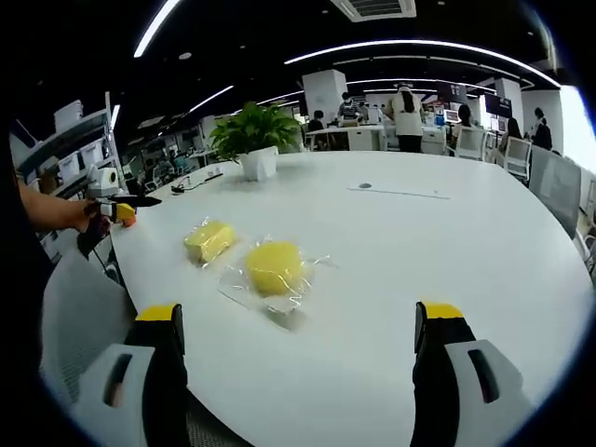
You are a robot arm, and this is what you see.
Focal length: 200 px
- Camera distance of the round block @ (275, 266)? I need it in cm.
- Close to 25.0 centimetres.
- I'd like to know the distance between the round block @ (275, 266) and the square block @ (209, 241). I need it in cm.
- They're about 16.5 centimetres apart.
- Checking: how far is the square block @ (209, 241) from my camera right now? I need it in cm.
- The depth is 34.0 centimetres.
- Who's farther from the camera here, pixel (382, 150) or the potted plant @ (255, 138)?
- Pixel (382, 150) sits farther back.
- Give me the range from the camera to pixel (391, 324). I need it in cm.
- Depth: 18.1 centimetres.
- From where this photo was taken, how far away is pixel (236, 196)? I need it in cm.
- About 66.9 centimetres from the camera.
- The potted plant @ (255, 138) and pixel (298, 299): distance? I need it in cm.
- Around 64.3 centimetres, point to point.
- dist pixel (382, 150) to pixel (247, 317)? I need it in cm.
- They're about 339.9 centimetres apart.
